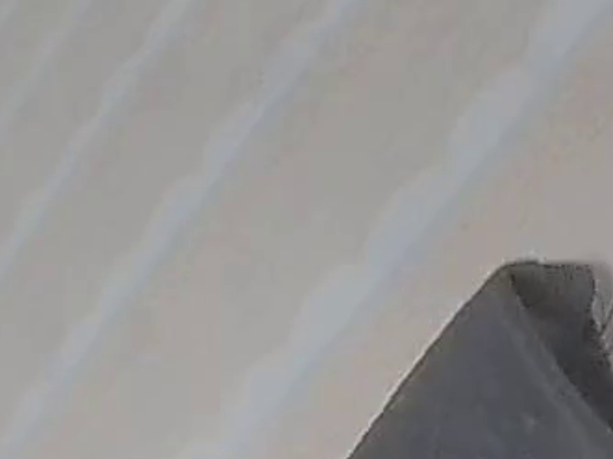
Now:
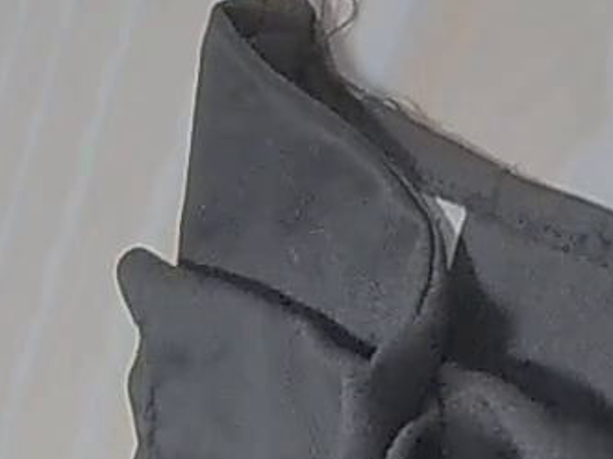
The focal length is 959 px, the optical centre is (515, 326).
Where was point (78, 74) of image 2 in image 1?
[125, 180]
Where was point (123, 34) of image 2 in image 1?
[214, 163]
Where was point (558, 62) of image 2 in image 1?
out of view
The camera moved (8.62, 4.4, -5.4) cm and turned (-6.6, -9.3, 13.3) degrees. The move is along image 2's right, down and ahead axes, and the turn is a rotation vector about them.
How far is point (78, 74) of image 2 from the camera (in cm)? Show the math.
Match in image 1: (125, 180)
Lens distortion: too large to triangulate
Estimated depth ~ 35.4 cm
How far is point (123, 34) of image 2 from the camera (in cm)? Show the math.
Match in image 1: (214, 163)
Lens distortion: too large to triangulate
Estimated depth ~ 32.0 cm
